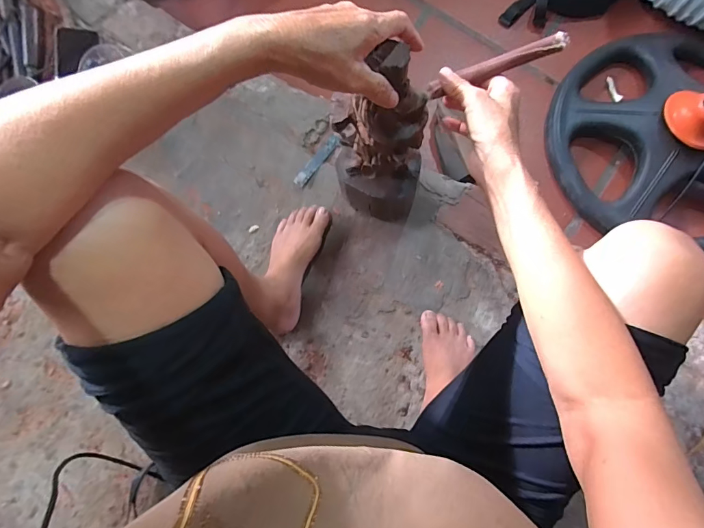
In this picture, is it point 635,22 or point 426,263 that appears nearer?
point 426,263

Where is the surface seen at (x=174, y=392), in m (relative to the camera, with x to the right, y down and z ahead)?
(-0.132, 0.096, 0.316)

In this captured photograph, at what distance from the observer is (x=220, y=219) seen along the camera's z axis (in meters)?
0.737

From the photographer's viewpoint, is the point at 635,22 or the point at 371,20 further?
the point at 635,22

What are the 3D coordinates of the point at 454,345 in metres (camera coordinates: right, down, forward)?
(0.167, 0.131, 0.627)

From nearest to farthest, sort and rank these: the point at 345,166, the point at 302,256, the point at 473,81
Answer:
the point at 473,81 → the point at 345,166 → the point at 302,256

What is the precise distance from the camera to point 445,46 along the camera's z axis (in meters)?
0.822

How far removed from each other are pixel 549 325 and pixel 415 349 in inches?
14.59

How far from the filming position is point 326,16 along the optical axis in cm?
30.2

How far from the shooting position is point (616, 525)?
0.675ft

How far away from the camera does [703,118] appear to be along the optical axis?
61.4 cm

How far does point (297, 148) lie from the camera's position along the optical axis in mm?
722

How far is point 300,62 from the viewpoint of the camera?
0.294 meters

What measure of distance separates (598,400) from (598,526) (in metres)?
0.083

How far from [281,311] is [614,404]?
0.472m

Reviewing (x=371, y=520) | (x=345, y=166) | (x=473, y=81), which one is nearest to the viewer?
(x=371, y=520)

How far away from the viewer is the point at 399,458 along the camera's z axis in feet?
0.984

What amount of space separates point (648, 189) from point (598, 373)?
57.5 cm

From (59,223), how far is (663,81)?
93.0cm

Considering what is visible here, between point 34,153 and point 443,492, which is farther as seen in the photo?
point 443,492

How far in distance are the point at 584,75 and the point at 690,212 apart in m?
0.331

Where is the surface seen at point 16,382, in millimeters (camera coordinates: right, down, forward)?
(-547, 196, 718)

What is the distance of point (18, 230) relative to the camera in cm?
23.8
